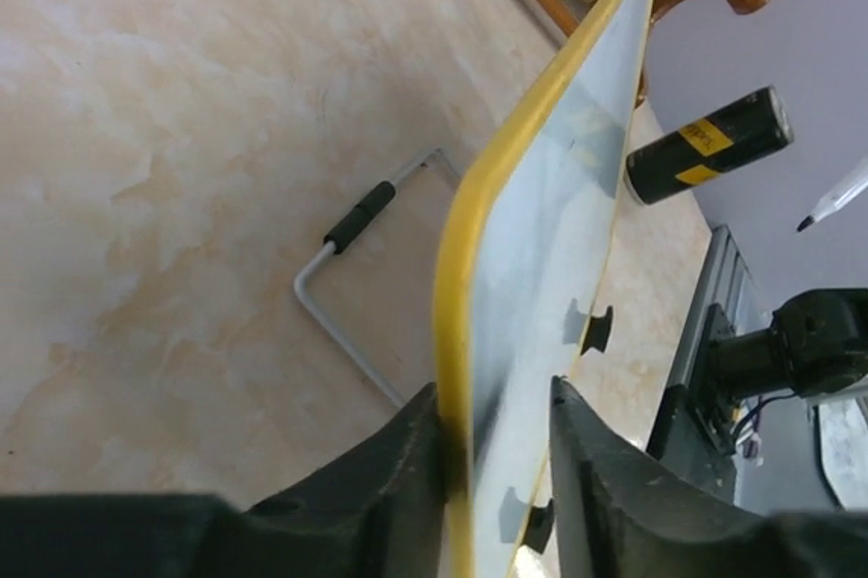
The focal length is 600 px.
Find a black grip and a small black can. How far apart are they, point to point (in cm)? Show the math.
Black grip: pixel (375, 201), depth ≈ 28.9 cm
Small black can: pixel (747, 129), depth ≈ 51.0 cm
Gap in the image plane ≈ 29.7 cm
Depth gap = 51.0 − 28.9 = 22.1 cm
Distance = √(gap in the image plane² + depth gap²) = √(29.7² + 22.1²) = 37.0 cm
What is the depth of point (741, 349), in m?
0.576
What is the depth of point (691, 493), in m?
0.074
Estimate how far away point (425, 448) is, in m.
0.098
